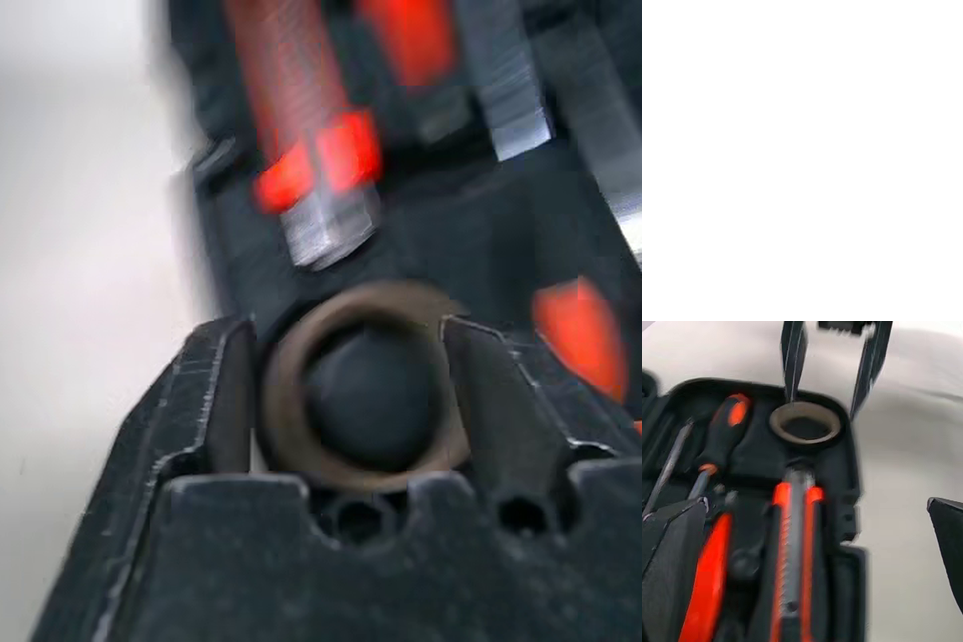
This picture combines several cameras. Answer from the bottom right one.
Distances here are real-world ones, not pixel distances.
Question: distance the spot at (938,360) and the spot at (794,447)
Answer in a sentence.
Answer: That's roughly 25.5 centimeters.

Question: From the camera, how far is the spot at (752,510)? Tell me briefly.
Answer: Maybe 19.0 centimeters.

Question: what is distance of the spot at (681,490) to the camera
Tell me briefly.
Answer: About 19.1 centimeters from the camera.

